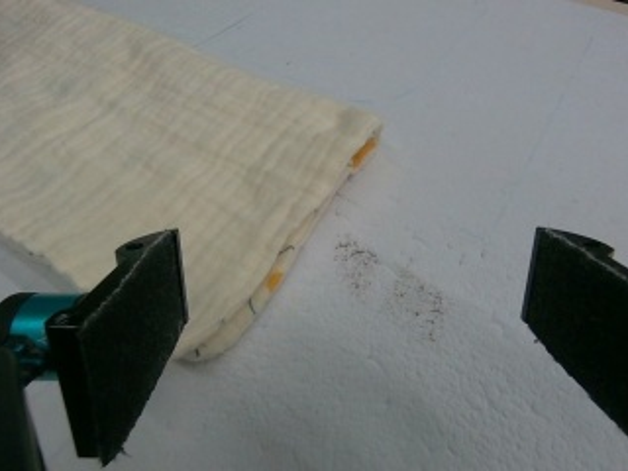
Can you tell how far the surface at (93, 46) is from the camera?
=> Somewhere near 9.9 inches.
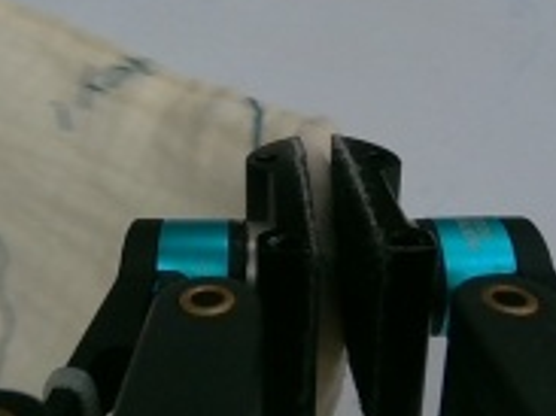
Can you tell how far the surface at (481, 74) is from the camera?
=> Somewhere near 7.9 inches.
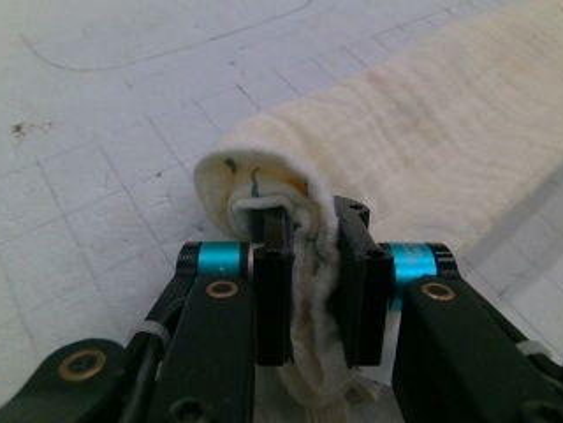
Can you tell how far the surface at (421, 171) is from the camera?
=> Somewhere near 4.4 inches.
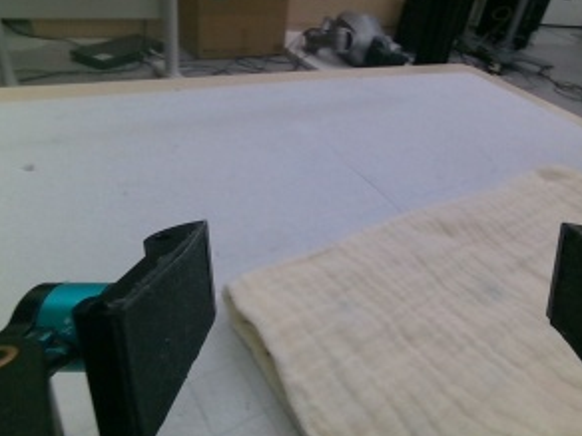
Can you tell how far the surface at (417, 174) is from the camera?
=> Somewhere near 12.4 inches.
